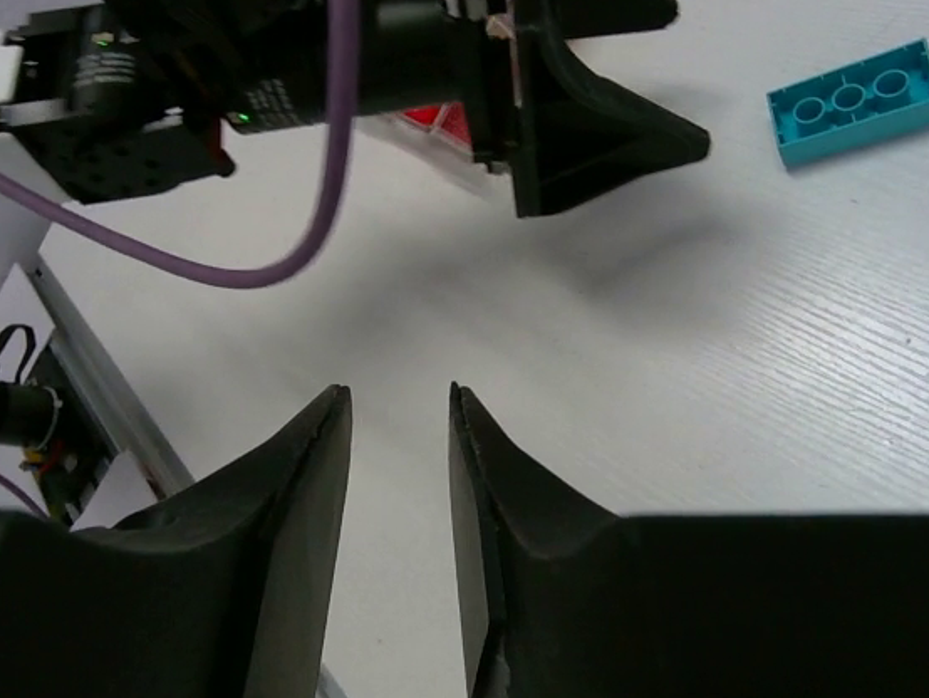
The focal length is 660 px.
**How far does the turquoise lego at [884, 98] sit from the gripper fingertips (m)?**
0.274m

